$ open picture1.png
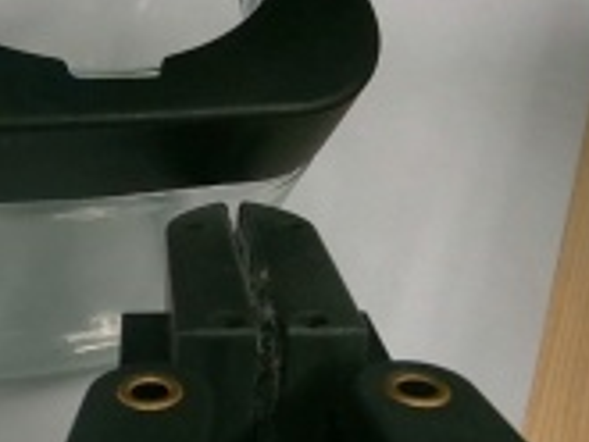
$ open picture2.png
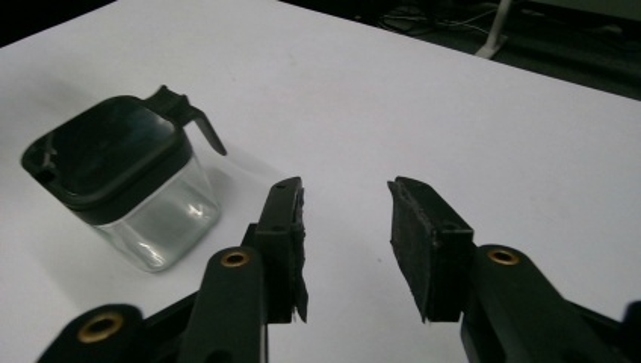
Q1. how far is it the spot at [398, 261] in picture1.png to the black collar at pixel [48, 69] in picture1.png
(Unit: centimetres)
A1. ~13 cm

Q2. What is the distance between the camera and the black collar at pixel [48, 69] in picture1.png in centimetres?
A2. ~8 cm

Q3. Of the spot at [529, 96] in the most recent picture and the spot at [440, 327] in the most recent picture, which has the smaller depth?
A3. the spot at [440, 327] in the most recent picture

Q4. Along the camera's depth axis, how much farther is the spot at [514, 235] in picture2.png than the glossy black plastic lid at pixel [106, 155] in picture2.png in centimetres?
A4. ~6 cm

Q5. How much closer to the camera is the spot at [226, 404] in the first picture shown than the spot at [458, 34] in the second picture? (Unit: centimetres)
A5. 162 cm

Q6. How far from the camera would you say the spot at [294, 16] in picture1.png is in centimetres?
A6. ~10 cm

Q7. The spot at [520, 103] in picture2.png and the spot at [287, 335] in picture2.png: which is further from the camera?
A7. the spot at [520, 103] in picture2.png

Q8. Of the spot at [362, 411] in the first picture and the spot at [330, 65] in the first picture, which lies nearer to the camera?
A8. the spot at [362, 411] in the first picture

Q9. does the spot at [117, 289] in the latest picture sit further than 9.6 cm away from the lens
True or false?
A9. true

